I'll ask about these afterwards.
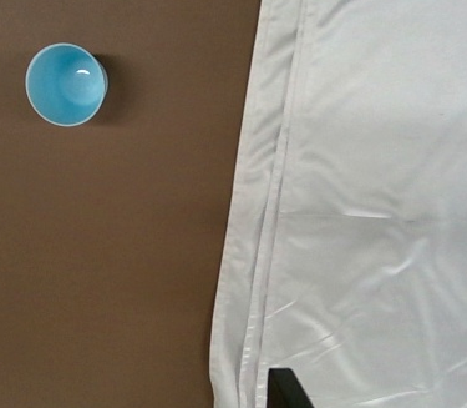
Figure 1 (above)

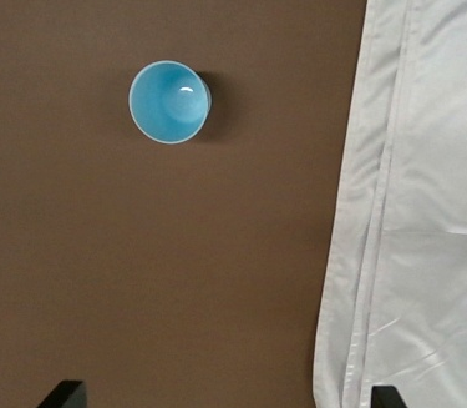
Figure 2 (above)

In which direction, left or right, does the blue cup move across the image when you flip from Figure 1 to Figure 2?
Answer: right
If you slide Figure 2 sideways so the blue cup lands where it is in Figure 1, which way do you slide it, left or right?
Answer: left
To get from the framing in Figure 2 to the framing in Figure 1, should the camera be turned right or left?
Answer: right
